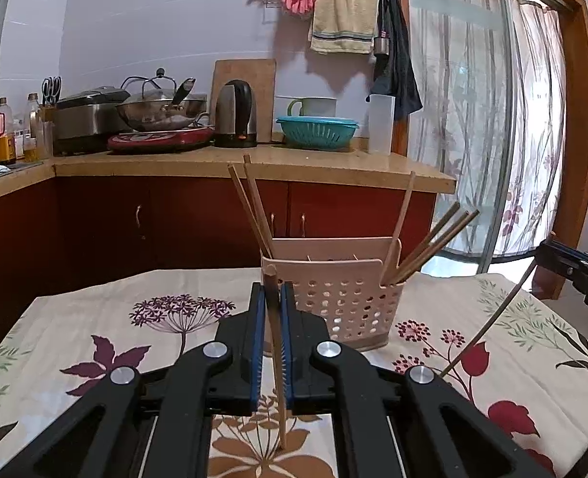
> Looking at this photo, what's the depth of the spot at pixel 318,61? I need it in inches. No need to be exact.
41 in
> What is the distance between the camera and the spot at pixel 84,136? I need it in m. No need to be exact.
0.79 m
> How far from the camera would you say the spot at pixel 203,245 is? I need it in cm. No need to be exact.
75 cm
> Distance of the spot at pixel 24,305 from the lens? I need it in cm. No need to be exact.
56 cm
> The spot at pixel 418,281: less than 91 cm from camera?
yes
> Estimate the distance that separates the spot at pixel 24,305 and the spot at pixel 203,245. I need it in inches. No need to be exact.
23 in
